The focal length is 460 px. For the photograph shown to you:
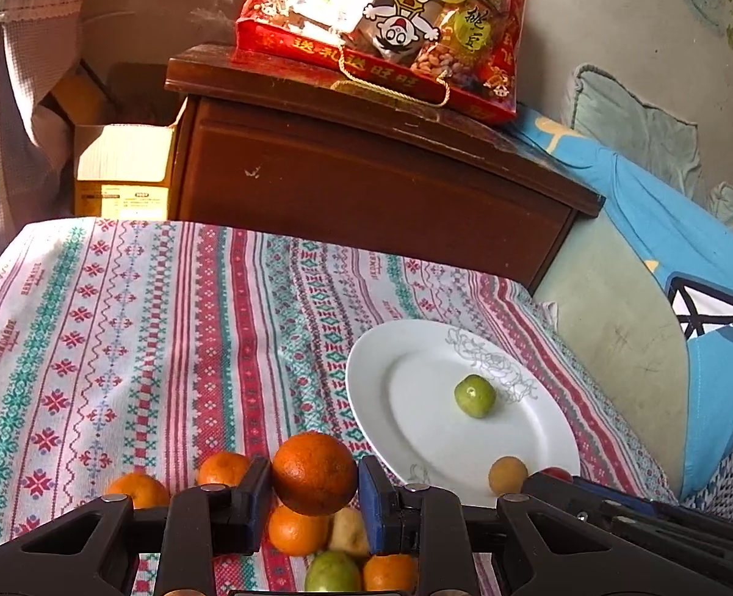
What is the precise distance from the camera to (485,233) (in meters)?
0.52

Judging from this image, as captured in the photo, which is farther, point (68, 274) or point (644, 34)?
point (644, 34)

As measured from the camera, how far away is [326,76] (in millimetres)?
480

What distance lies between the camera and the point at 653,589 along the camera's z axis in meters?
0.05

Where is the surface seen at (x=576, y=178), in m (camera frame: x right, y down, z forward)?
(0.268, -0.158, 0.526)

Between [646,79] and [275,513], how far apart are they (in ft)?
3.70

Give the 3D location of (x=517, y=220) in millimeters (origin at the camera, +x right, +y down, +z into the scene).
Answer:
(178, -94, 513)

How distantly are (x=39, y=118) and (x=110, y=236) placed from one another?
20.6 centimetres

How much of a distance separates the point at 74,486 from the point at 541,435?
341 millimetres

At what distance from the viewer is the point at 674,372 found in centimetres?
37.8

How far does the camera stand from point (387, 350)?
0.36 m

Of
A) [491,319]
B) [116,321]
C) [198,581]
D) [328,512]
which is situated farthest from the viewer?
[491,319]

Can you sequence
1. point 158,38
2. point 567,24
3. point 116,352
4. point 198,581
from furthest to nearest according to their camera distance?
1. point 567,24
2. point 158,38
3. point 116,352
4. point 198,581

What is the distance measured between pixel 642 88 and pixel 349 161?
0.86 meters

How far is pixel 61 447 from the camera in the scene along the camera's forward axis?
0.653 ft

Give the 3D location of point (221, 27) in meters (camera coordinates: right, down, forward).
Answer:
(-0.233, -0.480, 0.663)

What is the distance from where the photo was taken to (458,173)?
0.46 meters

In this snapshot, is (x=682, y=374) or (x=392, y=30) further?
(x=392, y=30)

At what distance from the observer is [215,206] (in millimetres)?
425

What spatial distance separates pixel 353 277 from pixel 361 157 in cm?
11.9

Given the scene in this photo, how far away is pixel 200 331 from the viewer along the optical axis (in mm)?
319

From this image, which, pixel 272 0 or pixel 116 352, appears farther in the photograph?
pixel 272 0

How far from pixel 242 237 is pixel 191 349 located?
0.497 feet
